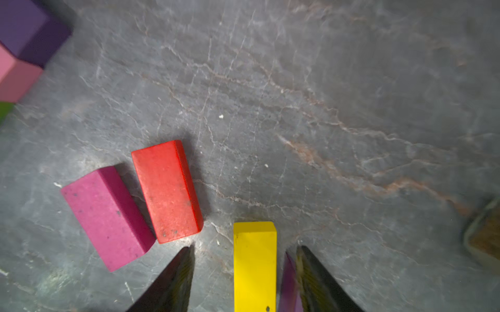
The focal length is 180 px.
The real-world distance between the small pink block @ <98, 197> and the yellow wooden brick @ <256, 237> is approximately 10.6 centimetres.
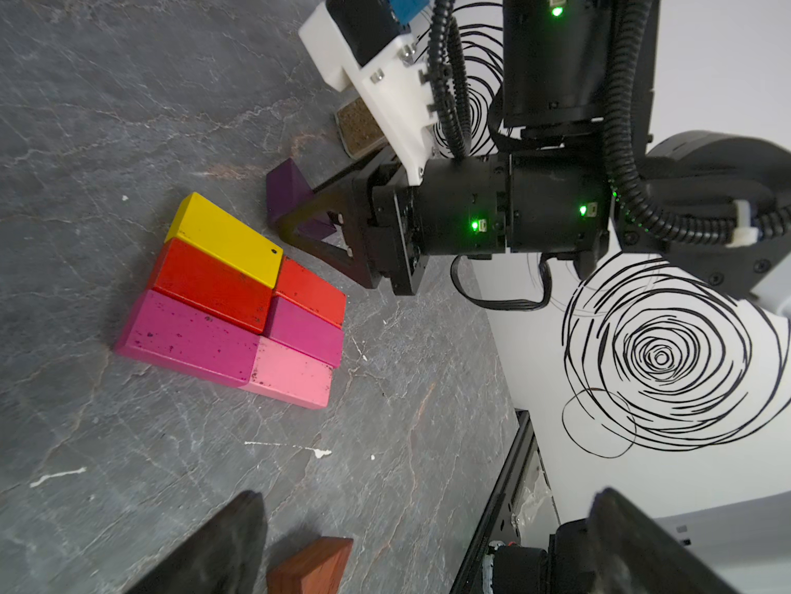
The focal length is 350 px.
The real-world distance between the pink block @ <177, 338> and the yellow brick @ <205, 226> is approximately 6.3 centimetres.
